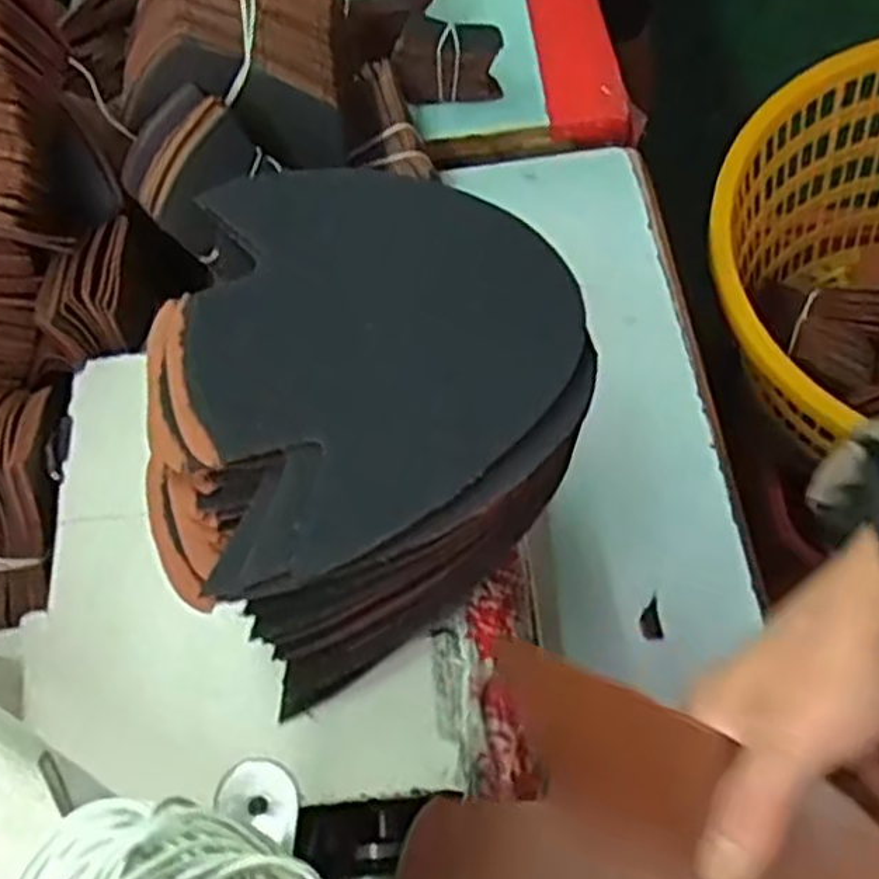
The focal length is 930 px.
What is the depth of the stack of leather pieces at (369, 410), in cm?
43.5
